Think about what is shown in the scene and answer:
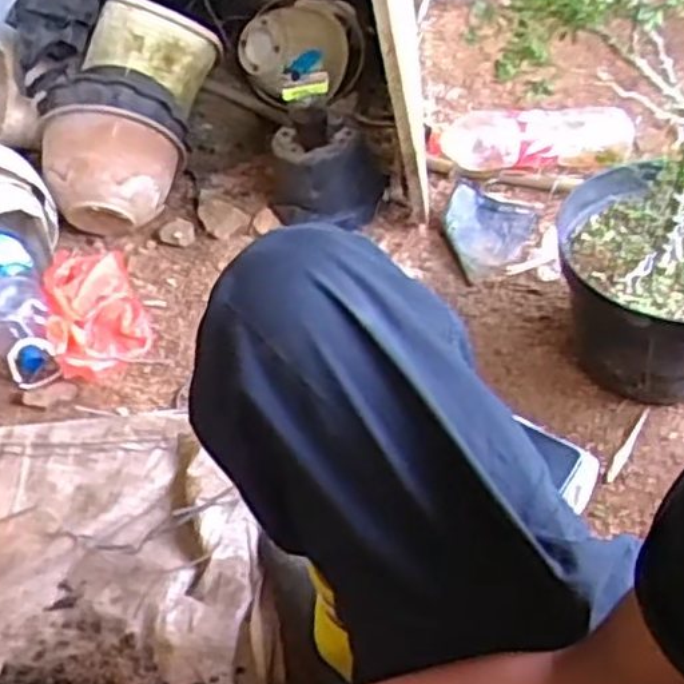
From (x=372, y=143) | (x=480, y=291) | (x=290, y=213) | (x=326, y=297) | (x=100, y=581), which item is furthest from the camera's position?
(x=372, y=143)

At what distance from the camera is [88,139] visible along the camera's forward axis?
1.186 m

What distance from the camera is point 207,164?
4.716 ft

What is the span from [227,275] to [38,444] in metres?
0.645

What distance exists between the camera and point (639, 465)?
977 mm

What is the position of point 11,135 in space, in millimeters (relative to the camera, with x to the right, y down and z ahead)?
(-536, -335, 1372)

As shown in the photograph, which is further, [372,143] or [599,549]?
[372,143]

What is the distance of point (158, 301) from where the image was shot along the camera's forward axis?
1226mm

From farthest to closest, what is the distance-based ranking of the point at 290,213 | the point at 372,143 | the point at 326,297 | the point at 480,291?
1. the point at 372,143
2. the point at 290,213
3. the point at 480,291
4. the point at 326,297

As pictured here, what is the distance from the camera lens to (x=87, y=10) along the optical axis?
127.9 cm

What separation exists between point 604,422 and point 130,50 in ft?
2.887

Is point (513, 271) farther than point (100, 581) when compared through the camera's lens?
Yes

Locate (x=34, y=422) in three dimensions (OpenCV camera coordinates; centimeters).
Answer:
(-39.3, 10.3, 108.4)

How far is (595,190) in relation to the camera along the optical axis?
102.9 cm

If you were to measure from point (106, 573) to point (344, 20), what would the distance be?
102.6 cm

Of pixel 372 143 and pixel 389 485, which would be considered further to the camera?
pixel 372 143

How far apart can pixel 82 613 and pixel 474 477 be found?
1.936 ft

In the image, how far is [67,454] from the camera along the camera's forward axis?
1027 mm

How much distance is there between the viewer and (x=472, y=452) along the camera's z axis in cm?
48.0

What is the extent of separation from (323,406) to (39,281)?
2.725ft

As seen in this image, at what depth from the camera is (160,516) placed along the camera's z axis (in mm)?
971

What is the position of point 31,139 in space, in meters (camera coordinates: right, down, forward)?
(-0.506, -0.330, 1.377)

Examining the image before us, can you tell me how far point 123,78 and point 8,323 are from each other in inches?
16.14
